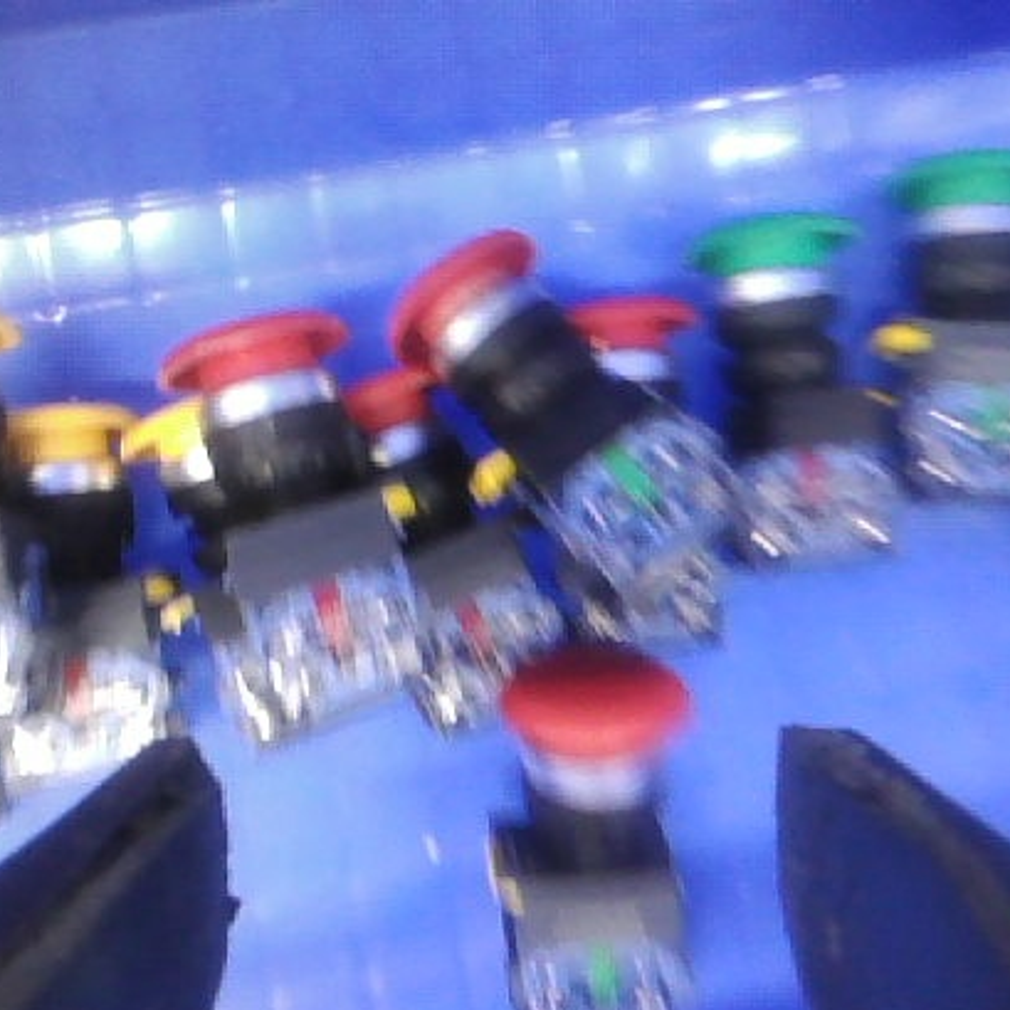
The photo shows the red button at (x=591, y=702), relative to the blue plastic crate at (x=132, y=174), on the right.
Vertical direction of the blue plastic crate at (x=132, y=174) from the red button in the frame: up
